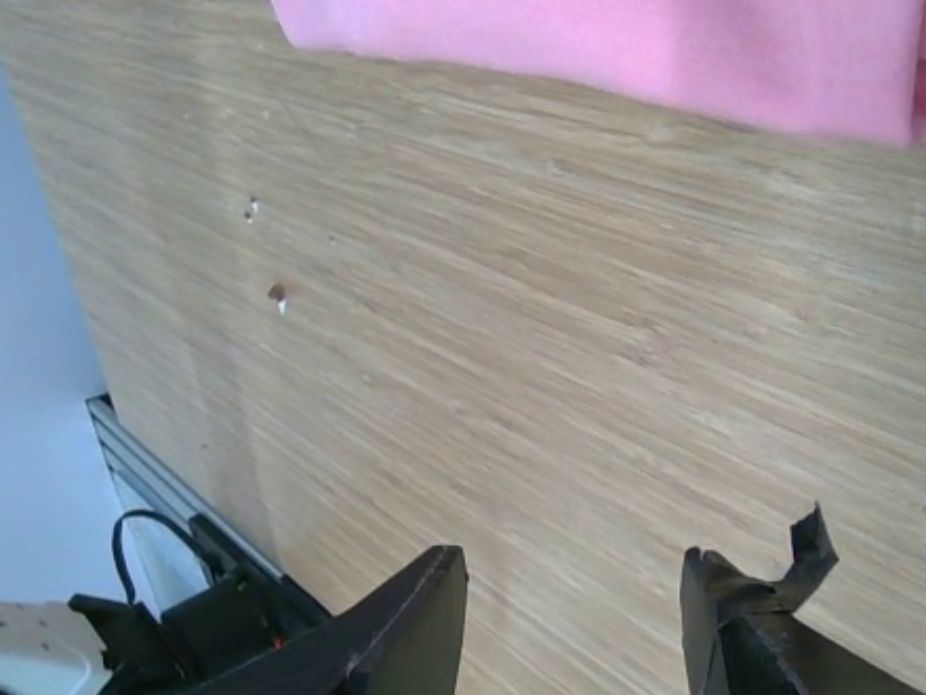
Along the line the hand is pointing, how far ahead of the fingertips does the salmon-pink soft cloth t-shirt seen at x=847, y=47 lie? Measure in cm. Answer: About 8.7 cm
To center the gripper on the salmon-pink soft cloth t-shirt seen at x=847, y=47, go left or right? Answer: Right
